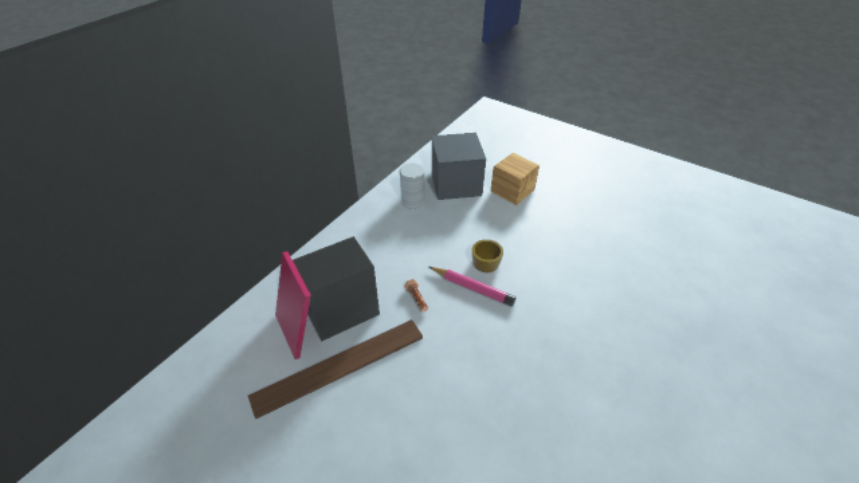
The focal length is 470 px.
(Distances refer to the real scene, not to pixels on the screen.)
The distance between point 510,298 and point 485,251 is 7.2 cm.
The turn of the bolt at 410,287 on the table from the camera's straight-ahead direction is 25 deg.
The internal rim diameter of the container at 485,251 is 2.7 cm.
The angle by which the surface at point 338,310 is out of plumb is 0 deg.
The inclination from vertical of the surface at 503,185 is 0 deg.
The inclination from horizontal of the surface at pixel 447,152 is 0 deg.
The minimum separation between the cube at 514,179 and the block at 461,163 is 1.2 cm.
